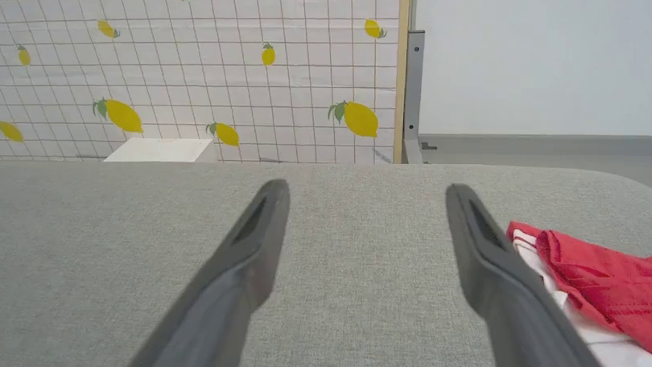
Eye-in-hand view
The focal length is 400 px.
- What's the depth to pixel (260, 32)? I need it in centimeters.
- Depth: 85.3 centimeters.
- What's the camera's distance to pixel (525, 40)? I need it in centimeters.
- Depth: 94.9 centimeters.
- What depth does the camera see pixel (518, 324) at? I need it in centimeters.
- About 7.0 centimeters.
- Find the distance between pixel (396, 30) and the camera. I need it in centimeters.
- I'd estimate 81.2 centimeters.
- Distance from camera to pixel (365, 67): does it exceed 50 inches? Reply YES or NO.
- NO
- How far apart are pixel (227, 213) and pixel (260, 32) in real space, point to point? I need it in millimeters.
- My estimate is 590 millimeters.
